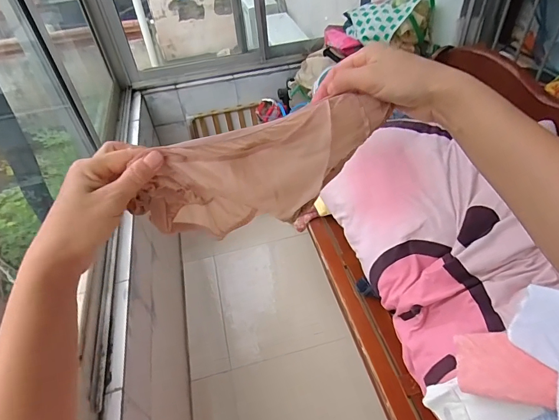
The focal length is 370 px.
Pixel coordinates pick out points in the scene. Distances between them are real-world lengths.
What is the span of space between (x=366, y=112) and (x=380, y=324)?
101.2cm

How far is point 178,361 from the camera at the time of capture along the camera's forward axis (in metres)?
1.308

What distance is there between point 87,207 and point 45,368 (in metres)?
0.118

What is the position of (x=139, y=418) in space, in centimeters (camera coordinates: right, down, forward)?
(-32.9, 49.0, 86.3)

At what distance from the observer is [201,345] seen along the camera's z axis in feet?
6.018

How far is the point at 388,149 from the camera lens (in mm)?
1106

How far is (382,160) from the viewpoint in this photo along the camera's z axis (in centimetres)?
110.7

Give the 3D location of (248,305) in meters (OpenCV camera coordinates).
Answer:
(-0.146, 0.449, 1.731)

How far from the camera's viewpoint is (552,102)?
41.60 inches

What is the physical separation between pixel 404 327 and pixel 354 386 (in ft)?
1.096

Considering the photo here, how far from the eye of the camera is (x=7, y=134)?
3.911ft

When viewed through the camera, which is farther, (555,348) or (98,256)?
(98,256)

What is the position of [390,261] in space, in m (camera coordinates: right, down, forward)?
(0.325, 0.149, 1.071)

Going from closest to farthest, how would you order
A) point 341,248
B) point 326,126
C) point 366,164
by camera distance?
point 326,126, point 366,164, point 341,248

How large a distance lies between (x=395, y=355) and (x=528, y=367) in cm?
46.1

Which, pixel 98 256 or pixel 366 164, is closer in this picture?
pixel 98 256

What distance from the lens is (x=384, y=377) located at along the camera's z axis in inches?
42.40

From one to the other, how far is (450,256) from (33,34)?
1200 millimetres

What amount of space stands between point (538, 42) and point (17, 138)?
1.853 metres

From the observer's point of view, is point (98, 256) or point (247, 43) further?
point (247, 43)

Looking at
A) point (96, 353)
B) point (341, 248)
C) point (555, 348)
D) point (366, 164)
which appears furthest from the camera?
point (341, 248)

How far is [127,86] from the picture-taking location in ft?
5.860

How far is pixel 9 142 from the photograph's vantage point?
1.199 metres
